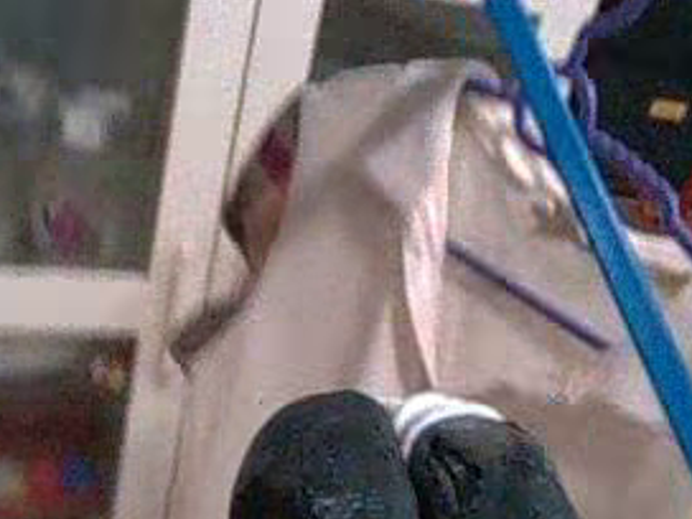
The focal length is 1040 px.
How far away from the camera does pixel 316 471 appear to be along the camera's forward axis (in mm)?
77

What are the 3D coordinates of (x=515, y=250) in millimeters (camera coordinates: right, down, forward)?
(76, -3, 470)

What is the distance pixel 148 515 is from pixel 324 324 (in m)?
0.685

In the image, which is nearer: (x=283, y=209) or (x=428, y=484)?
(x=428, y=484)

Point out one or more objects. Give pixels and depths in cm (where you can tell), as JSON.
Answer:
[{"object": "purple hanger", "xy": [588, 36]}, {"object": "beige shirt", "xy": [433, 339], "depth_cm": 47.5}, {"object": "white glass-door cabinet", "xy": [36, 237]}]

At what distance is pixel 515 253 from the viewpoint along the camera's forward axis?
47.0cm

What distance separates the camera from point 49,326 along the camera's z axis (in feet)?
3.183

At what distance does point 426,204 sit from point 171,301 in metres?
0.566

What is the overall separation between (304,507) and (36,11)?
0.901 meters

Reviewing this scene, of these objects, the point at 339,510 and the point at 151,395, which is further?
the point at 151,395

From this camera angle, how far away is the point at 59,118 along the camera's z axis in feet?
3.125

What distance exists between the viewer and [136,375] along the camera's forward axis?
3.346 feet

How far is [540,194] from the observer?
0.465 m

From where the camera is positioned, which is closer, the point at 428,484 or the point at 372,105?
the point at 428,484

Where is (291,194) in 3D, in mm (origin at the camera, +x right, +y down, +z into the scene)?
(-28, -31, 517)

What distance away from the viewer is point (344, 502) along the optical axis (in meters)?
0.073

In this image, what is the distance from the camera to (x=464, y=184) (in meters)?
0.481

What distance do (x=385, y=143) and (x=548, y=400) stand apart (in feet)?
0.455
